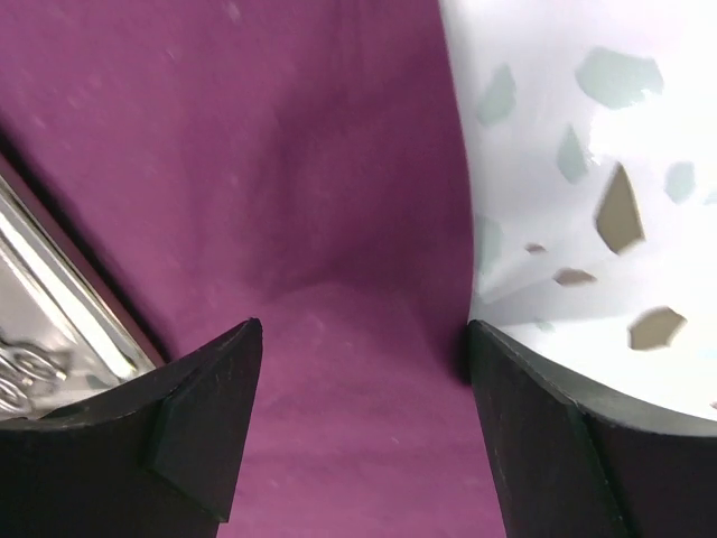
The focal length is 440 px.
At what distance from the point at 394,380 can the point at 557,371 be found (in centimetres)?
8.9

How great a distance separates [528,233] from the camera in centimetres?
13.0

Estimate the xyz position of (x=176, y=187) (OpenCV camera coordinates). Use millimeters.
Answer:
(-64, -30, 147)

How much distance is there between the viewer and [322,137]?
0.126 metres

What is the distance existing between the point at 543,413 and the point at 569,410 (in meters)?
0.011

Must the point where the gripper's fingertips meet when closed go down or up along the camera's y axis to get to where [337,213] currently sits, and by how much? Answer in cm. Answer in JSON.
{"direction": "up", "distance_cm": 3.8}

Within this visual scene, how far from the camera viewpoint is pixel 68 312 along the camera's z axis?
0.639ft

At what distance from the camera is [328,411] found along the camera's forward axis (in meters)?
0.199

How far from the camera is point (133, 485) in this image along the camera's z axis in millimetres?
68

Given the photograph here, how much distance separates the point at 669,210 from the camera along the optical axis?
0.117 metres

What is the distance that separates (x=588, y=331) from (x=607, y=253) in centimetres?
3.0

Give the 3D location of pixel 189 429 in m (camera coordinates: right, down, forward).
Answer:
(-0.036, 0.031, 0.090)

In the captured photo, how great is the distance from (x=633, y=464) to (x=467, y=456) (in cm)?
15.1

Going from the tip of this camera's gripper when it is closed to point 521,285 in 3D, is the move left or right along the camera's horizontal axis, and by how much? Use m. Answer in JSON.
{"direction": "right", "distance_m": 0.051}

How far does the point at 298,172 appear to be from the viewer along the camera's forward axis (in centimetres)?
13.4

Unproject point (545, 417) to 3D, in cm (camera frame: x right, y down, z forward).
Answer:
(3.5, 2.8, 8.5)

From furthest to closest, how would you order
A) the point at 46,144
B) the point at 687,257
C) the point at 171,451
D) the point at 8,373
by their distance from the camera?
1. the point at 8,373
2. the point at 46,144
3. the point at 687,257
4. the point at 171,451

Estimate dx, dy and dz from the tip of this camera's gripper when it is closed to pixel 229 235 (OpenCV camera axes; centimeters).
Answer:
(-4.7, -3.2, 0.5)

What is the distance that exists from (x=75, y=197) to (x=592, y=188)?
17.3 centimetres

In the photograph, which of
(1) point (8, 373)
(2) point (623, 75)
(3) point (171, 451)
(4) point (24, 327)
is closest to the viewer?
(3) point (171, 451)

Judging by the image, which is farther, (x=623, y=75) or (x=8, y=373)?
(x=8, y=373)

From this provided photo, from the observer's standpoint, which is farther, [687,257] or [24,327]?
[24,327]

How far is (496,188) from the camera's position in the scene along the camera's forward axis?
125mm

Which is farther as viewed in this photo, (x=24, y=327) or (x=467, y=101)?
(x=24, y=327)

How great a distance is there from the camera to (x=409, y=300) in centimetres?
15.2

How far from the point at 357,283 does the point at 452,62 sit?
75mm

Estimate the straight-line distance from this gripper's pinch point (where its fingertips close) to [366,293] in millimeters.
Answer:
13
